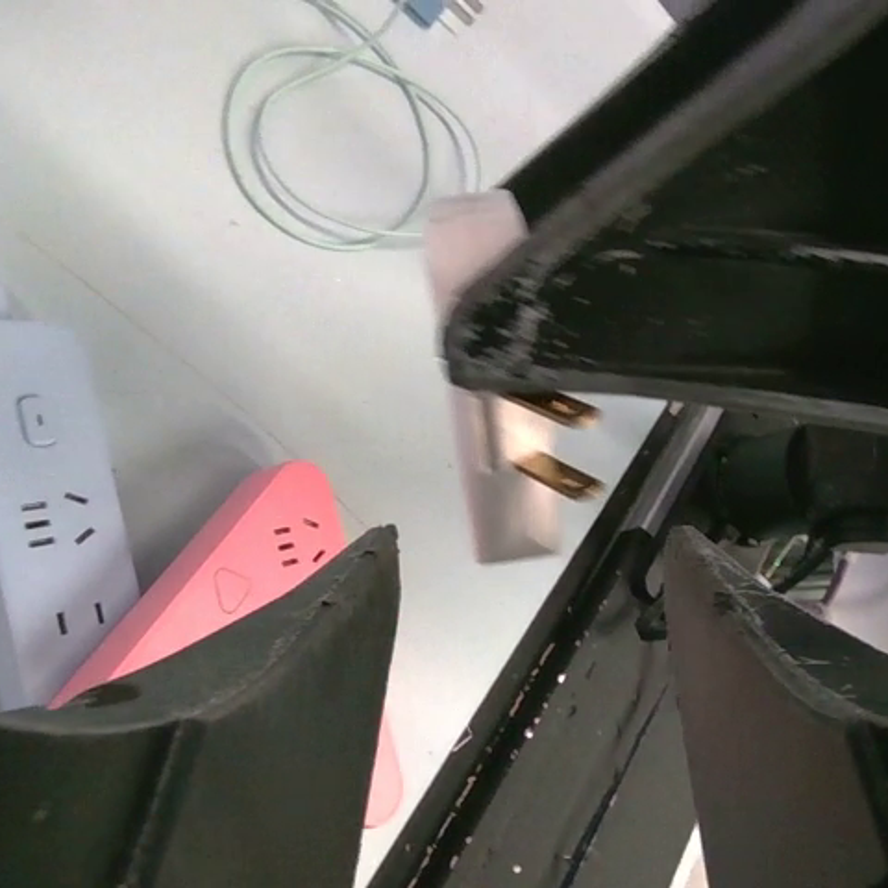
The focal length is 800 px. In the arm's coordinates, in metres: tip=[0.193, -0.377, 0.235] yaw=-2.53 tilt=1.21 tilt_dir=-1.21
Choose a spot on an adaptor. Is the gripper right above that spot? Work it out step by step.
Adaptor: at (504, 483)
Going straight down, the gripper lands at: (530, 546)
Error right in the picture ≈ -0.010 m
Error up in the picture ≈ 0.010 m
Picture right, in the arm's axes = (cos(yaw), sin(yaw)) = (cos(-2.53), sin(-2.53)) = (-0.819, -0.574)
Picture up, in the arm's axes = (-sin(yaw), cos(yaw)) = (0.574, -0.819)
Move = error right × picture right + error up × picture up = -0.010 × (-0.819, -0.574) + 0.010 × (0.574, -0.819) = (0.014, -0.002) m
Target = tip + move = (0.193, -0.377) + (0.014, -0.002) = (0.207, -0.379) m
Distance to move = √(0.014² + (-0.002)²) = 0.014 m
Lined up (within 0.02 m)? 0.014 < 0.02, so yes
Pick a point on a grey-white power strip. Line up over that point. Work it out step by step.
Grey-white power strip: at (45, 509)
Going straight down, the gripper lands at: (530, 546)
Error right in the picture ≈ -0.078 m
Error up in the picture ≈ 0.032 m
Picture right, in the arm's axes = (cos(yaw), sin(yaw)) = (cos(-2.53), sin(-2.53)) = (-0.819, -0.574)
Picture up, in the arm's axes = (-sin(yaw), cos(yaw)) = (0.574, -0.819)
Move = error right × picture right + error up × picture up = -0.078 × (-0.819, -0.574) + 0.032 × (0.574, -0.819) = (0.082, 0.019) m
Target = tip + move = (0.193, -0.377) + (0.082, 0.019) = (0.275, -0.358) m
Distance to move = √(0.082² + 0.019²) = 0.084 m
Lined up before the move (within 0.02 m)? 0.084 ≥ 0.02, so no
